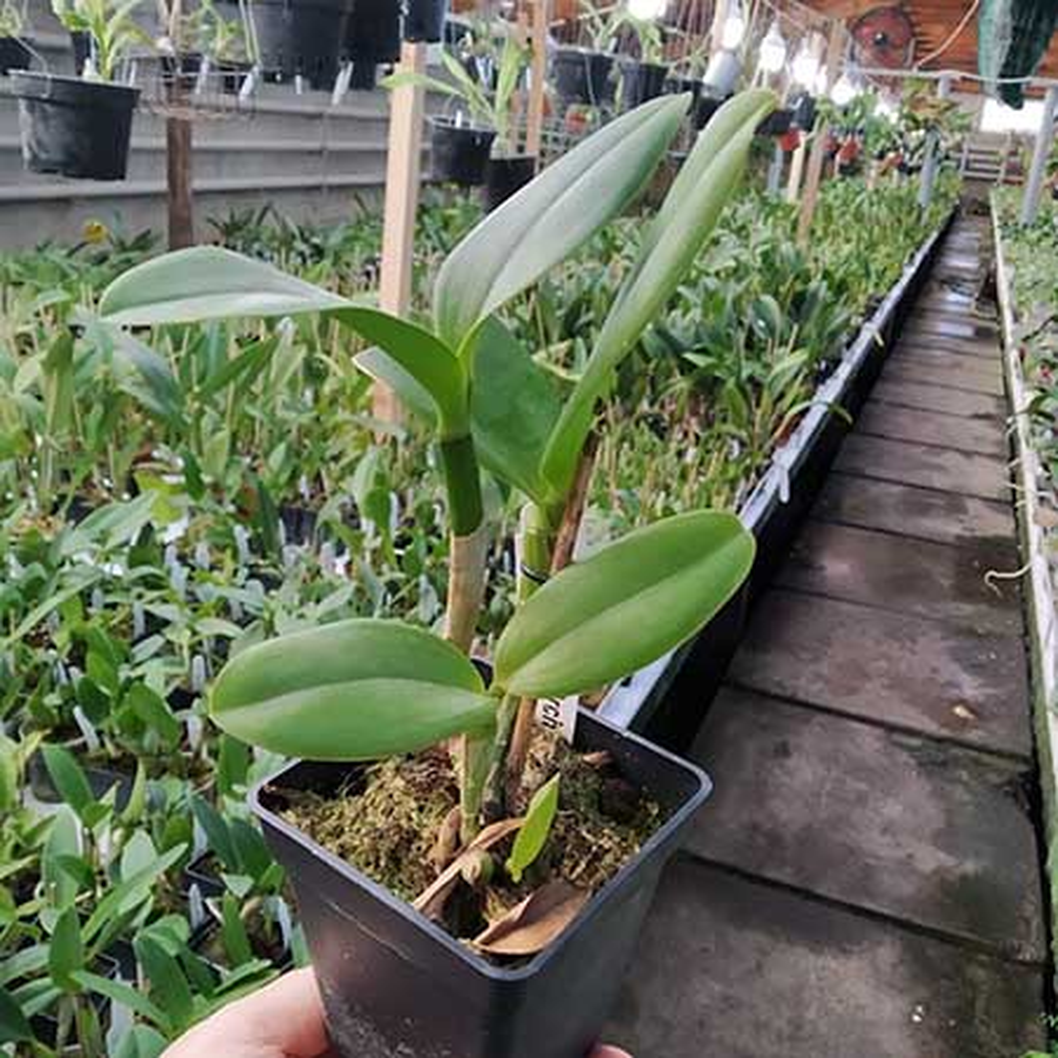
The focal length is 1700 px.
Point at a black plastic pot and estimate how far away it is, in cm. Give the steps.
Pixel: (74, 125)
Opposite edges: (12, 92), (128, 151)
Size in pixels = sqrt((128 - 12)^2 + (151 - 92)^2) = 130 px
True size: about 16.7 cm
Depth = focal length * true size / size in pixels = 1700 * 16.7 / 130 = 218.4 cm
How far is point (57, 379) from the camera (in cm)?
187.8
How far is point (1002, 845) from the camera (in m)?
2.117
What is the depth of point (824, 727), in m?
2.327
